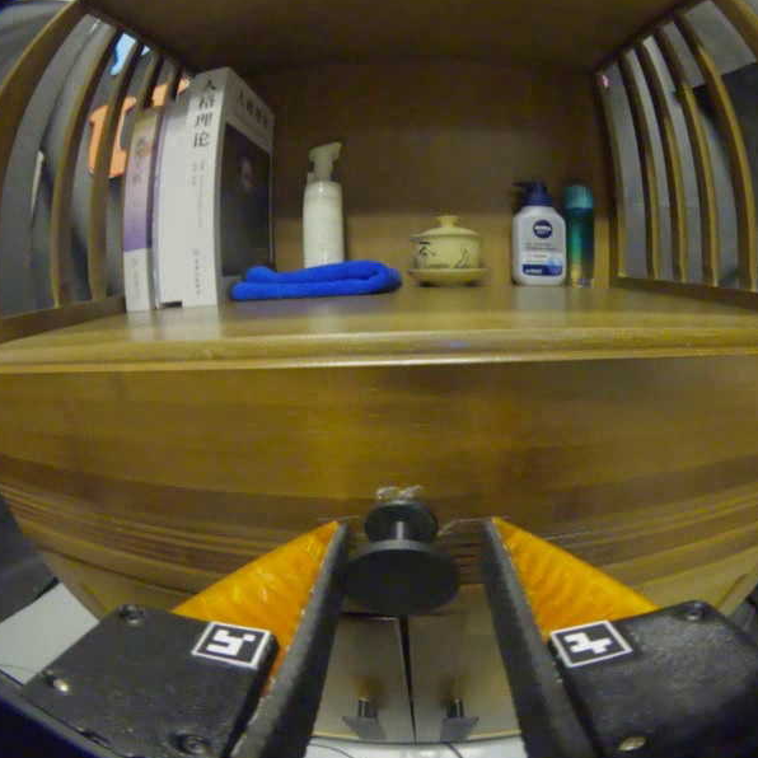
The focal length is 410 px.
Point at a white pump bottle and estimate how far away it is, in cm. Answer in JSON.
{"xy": [538, 237], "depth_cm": 43.1}
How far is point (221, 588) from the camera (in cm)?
8.9
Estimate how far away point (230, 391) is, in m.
0.132
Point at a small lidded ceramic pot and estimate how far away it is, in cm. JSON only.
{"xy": [447, 248], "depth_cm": 39.5}
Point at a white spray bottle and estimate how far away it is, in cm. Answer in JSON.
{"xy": [324, 211], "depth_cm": 41.4}
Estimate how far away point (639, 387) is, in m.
0.131
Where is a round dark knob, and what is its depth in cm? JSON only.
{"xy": [401, 564], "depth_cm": 11.3}
